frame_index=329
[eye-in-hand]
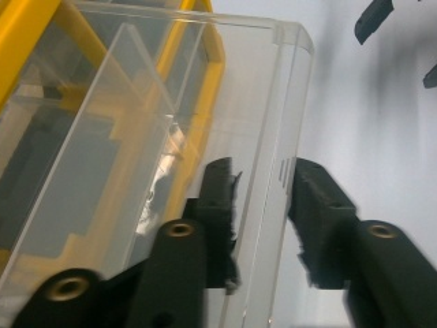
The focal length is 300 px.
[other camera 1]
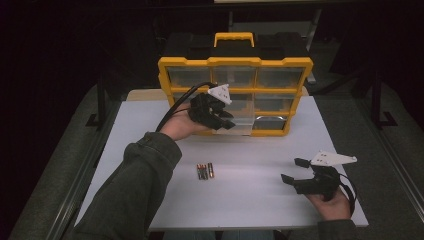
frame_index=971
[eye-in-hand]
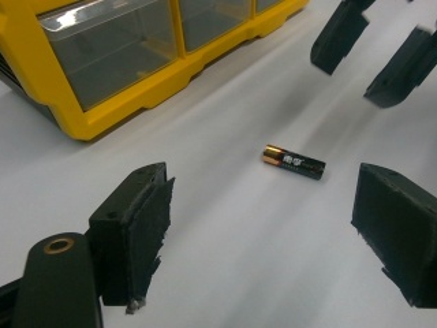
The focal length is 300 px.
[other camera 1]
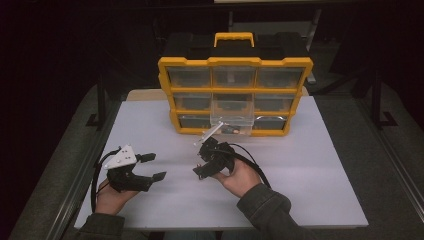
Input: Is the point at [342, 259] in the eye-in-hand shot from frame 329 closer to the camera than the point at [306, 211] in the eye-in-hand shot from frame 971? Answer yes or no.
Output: yes
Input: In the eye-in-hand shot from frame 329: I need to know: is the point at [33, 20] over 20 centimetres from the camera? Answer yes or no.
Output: no
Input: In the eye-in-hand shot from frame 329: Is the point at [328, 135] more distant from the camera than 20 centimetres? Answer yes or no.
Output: yes
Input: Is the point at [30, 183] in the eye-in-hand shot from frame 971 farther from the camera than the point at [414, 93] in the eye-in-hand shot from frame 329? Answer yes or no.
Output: no
